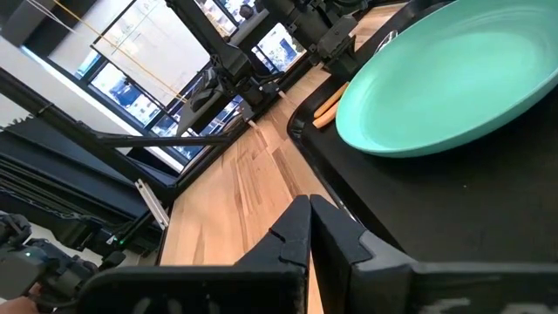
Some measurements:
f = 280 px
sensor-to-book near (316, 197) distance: can't see any book
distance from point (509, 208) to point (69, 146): 3423 mm
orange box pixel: no orange box visible
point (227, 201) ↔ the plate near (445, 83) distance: 407 mm
